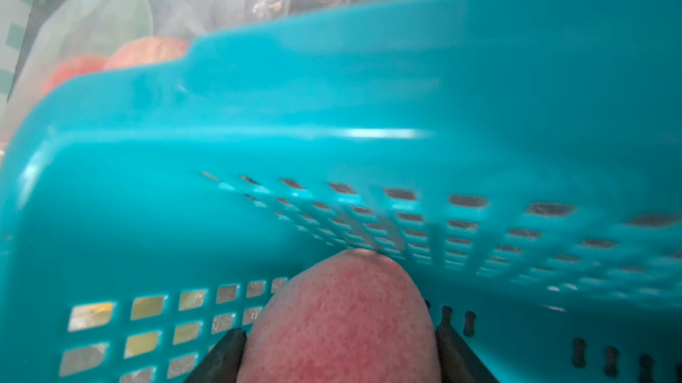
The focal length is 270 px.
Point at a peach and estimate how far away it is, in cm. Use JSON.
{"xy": [339, 365], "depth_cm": 7.0}
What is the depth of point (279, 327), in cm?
7.9
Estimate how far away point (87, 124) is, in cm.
5.5
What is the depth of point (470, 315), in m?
0.114
